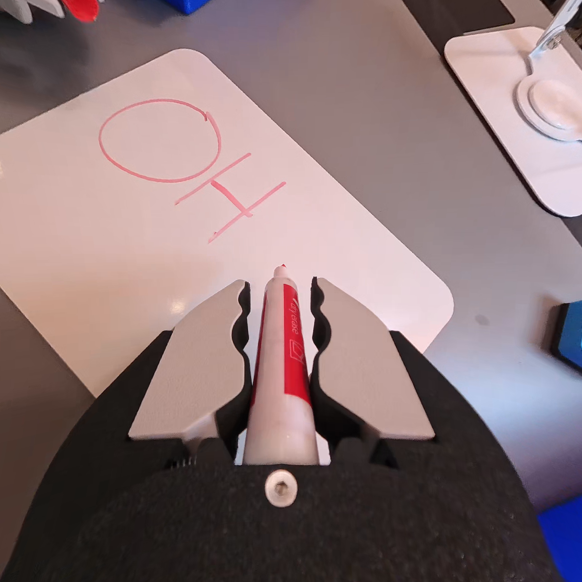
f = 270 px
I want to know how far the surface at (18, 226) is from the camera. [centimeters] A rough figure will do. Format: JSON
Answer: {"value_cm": 17}
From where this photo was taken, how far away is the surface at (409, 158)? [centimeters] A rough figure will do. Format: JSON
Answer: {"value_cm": 25}
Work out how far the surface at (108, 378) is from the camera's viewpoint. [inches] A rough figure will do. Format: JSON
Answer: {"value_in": 6}
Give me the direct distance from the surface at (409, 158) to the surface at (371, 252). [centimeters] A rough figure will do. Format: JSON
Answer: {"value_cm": 11}
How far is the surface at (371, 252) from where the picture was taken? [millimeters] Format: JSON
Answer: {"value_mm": 216}
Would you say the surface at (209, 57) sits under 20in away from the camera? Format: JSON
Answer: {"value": true}
